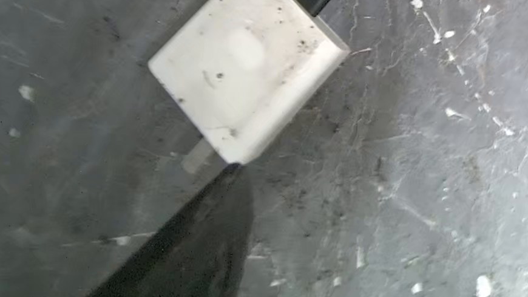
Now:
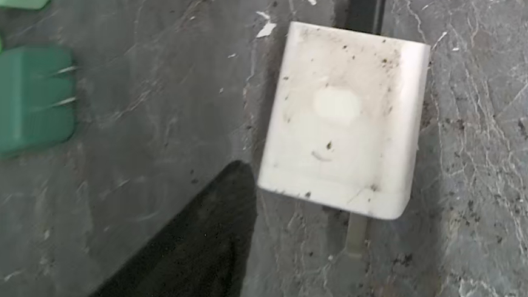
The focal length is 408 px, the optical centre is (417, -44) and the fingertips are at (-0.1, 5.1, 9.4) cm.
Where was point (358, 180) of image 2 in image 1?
[225, 118]
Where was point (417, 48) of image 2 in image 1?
[333, 51]
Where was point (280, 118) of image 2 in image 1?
[195, 26]
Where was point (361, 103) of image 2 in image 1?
[265, 62]
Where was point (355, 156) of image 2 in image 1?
[234, 98]
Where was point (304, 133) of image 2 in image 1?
[207, 53]
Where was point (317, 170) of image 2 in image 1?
[198, 87]
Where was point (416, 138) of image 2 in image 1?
[293, 114]
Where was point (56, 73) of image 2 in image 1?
out of view
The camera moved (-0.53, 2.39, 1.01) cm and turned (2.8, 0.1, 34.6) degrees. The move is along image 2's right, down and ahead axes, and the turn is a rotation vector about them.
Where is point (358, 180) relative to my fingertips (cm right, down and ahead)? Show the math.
In image 1: (225, 118)
Lens distortion: small, but non-square pixels can throw off triangulation
Estimated depth ≈ 14.2 cm
Right of the camera ≈ -2.1 cm
Down from the camera ≈ 7.3 cm
Offset = (right, down, depth) - fingertips = (-2.1, 7.3, 14.2) - (-0.1, 5.1, 9.4) = (-2.0, 2.2, 4.8) cm
Between the fingers? no
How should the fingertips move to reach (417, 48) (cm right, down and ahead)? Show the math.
In image 1: (333, 51)
Lens distortion: small
With the camera's turn undone = (333, 51) rotated by (-2.8, -0.1, -34.6) degrees = (407, 103)
Shift in y = 103 - 48 = 55 px
Pixels from centre = 103 - (-44) = 147 px
Depth = (focal length * move down - pixels from centre * move ahead) / shift = (408 * 2.39 - 147 * 1.01) / 55 = (975.12 - 148.47) / 55 = 826.65 / 55 = 15.0 cm
Right of the camera ≈ 0.0 cm
Down from the camera ≈ 3.2 cm
Offset = (right, down, depth) - fingertips = (0.0, 3.2, 15.0) - (-0.1, 5.1, 9.4) = (0.1, -1.9, 5.6) cm
Between the fingers? no
